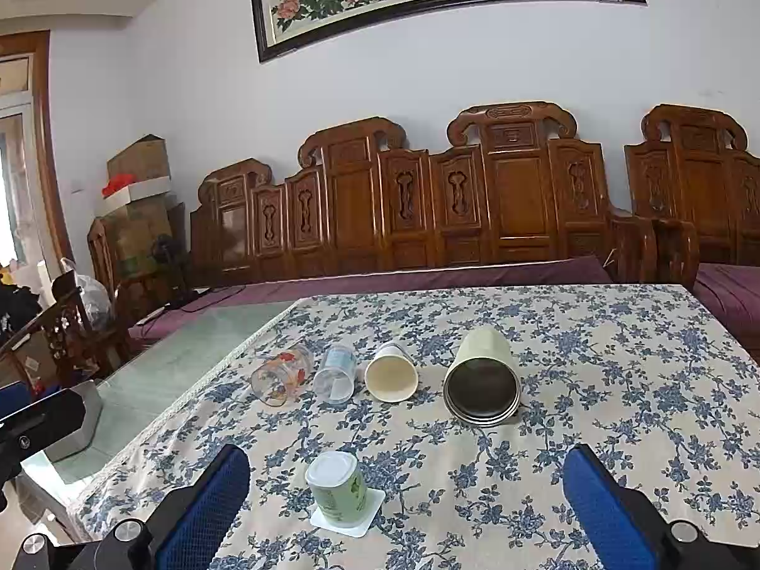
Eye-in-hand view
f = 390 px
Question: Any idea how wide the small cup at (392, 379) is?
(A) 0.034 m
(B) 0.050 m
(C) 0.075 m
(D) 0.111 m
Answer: C

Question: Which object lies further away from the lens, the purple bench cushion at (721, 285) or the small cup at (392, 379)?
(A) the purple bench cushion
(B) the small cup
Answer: A

